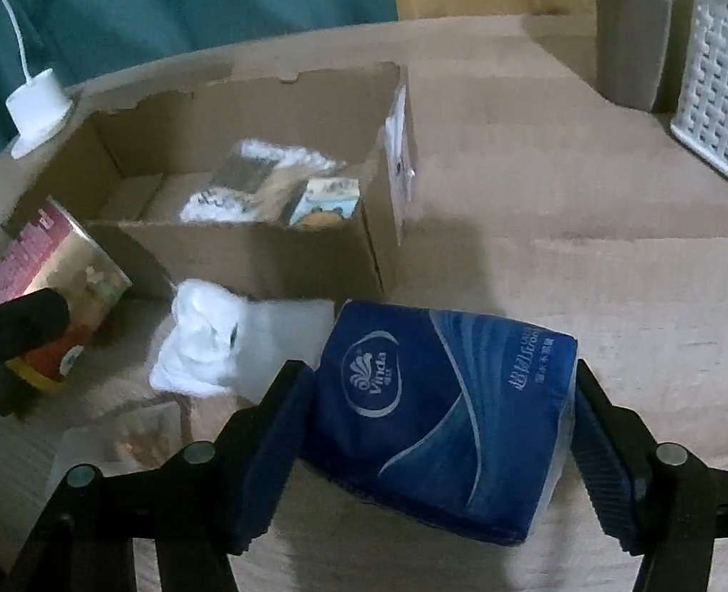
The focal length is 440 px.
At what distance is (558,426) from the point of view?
0.092 metres

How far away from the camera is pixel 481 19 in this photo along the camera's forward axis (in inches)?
15.83

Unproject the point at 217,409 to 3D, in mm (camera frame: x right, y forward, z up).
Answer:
(-69, 195, -54)

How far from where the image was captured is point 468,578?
131mm

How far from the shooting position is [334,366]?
126 mm

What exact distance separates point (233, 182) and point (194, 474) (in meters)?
0.186

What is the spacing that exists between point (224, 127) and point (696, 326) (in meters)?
0.296

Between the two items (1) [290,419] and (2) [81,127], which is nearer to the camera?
(1) [290,419]

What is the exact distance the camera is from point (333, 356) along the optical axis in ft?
0.422

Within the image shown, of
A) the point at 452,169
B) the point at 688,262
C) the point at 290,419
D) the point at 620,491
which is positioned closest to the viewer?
the point at 620,491

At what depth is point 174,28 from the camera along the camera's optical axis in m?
0.484

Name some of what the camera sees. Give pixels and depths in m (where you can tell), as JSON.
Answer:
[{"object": "bench", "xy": [655, 296], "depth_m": 0.174}, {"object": "tissue pack", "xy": [440, 411], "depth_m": 0.105}, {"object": "clear wrapper", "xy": [118, 438]}]

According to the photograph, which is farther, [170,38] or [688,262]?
[170,38]

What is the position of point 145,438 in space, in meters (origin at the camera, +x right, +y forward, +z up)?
(-0.093, 0.164, -0.061)

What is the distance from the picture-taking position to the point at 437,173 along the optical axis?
256 millimetres

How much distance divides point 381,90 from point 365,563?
0.229 meters

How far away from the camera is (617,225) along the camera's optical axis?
0.203 m

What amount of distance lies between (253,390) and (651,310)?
17.6 centimetres
